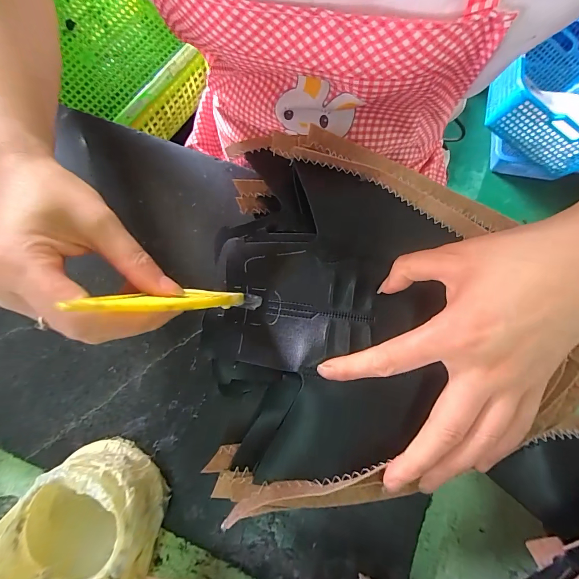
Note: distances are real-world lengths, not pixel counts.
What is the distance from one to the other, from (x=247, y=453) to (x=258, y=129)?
30.7 centimetres

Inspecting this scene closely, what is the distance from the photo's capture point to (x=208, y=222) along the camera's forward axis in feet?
1.022

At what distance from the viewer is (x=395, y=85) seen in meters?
0.217

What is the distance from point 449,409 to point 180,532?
208 mm

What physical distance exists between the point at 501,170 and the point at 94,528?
52.70 inches

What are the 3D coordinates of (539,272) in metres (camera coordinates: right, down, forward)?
(0.121, -0.008, 0.159)

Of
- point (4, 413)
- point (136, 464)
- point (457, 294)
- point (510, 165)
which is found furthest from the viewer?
point (510, 165)

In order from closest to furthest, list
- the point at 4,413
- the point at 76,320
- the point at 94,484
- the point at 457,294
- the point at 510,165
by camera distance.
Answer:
the point at 76,320
the point at 457,294
the point at 94,484
the point at 4,413
the point at 510,165

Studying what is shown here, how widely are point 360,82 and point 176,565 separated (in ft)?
1.233

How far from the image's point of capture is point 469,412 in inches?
7.11

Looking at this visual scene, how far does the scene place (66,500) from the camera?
23.5 centimetres

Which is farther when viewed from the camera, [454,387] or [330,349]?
[330,349]

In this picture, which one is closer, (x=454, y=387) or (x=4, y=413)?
(x=454, y=387)

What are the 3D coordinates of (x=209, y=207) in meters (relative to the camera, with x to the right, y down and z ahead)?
(-0.075, -0.077, 0.314)

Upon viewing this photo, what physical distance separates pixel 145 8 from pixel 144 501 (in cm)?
83.3

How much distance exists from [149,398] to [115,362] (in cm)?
4.2

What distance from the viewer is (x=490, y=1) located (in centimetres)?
16.4

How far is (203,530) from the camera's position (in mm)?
248

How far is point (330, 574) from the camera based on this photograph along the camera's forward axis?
23.7cm

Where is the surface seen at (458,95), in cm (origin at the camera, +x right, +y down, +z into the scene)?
(13.5, -15.6, 26.1)

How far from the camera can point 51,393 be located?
10.83 inches

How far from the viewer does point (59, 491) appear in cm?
23.4

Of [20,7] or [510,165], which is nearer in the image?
[20,7]
